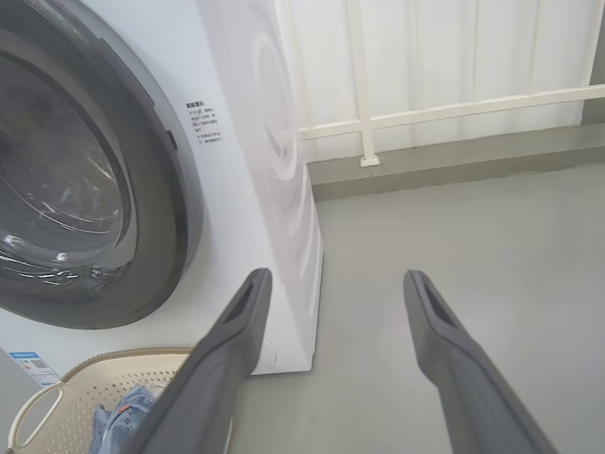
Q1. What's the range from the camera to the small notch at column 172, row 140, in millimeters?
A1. about 382 millimeters

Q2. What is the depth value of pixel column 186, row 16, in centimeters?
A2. about 35.1 centimeters

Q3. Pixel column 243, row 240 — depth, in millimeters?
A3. about 475 millimeters

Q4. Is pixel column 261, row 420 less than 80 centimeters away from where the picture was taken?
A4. yes

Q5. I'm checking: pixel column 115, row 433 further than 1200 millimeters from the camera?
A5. no

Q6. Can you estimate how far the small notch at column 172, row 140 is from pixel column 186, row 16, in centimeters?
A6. about 12.2 centimeters

